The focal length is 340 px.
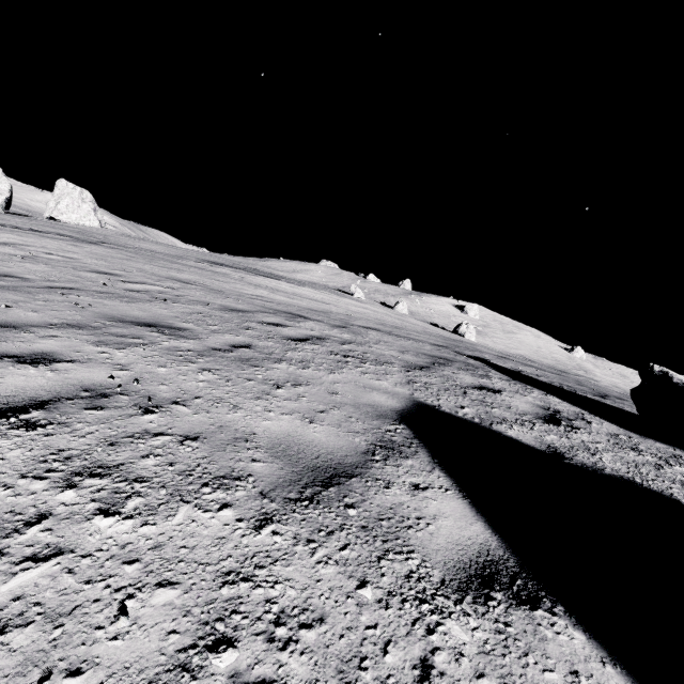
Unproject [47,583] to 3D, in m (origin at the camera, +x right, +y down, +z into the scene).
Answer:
(-1.18, 0.96, 1.37)

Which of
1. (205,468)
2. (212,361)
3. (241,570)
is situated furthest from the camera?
(212,361)

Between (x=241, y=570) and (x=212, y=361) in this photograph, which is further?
(x=212, y=361)

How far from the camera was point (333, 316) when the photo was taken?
35.4ft

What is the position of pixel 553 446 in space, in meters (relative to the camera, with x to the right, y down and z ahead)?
(2.39, 1.18, 3.88)

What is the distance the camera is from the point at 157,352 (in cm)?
402

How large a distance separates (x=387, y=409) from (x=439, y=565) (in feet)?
6.70

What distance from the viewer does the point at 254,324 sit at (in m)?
6.58

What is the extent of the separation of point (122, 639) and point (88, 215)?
6376 cm

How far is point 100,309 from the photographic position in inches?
207

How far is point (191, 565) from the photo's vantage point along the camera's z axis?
1544mm

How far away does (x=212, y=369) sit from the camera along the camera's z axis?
3861mm

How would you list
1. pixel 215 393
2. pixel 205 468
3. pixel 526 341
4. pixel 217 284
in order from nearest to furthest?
pixel 205 468, pixel 215 393, pixel 217 284, pixel 526 341

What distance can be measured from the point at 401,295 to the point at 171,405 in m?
74.2

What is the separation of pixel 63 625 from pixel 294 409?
216 centimetres

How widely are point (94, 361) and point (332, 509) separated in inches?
112

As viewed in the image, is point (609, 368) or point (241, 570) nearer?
point (241, 570)

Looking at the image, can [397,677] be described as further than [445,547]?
No

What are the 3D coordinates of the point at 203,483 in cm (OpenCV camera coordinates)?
(-82, 84, 204)

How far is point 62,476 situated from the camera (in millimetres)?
1891

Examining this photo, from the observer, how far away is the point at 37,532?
61.3 inches

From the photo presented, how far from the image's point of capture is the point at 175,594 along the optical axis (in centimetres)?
142

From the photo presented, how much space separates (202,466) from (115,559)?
0.70 meters
